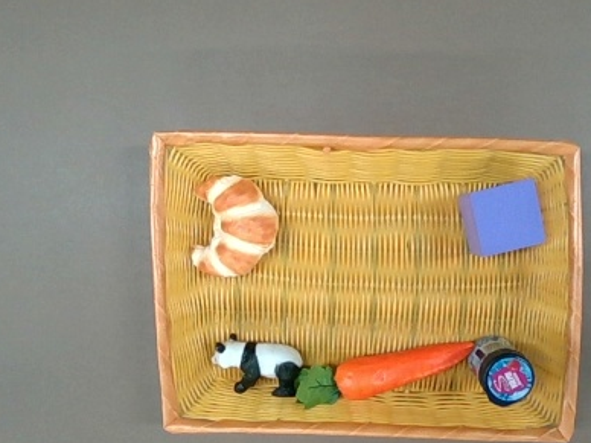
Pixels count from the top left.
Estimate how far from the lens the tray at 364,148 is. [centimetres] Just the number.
55.0
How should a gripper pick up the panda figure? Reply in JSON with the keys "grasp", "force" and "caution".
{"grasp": "close the fingers across the middle of the body from above", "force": "gentle to moderate", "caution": "avoid bumping the leafy end of the item beside it"}
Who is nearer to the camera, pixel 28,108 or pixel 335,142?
pixel 335,142
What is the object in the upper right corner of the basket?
It is a purple block.
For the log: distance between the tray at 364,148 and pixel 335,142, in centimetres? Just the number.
2.7
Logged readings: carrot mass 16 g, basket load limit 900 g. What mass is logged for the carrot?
16 g
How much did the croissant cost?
The photo doesn't show a price, so I can't tell what it cost.
